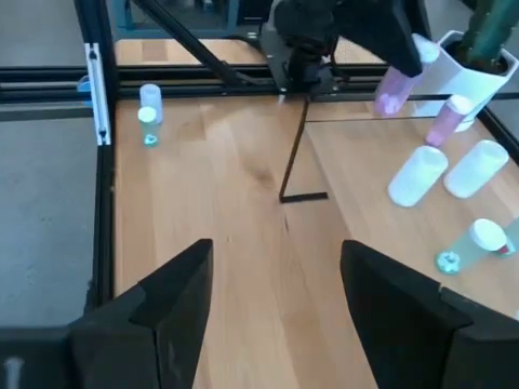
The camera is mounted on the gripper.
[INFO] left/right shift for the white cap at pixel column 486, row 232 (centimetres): right 18.1
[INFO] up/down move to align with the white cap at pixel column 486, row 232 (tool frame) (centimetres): down 7.3
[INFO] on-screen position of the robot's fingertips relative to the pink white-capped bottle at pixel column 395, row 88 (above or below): below
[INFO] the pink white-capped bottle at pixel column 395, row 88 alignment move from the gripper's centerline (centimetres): right 11.0; up 3.6
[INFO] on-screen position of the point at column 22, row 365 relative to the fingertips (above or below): below
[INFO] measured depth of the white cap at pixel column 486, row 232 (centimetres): 28.3
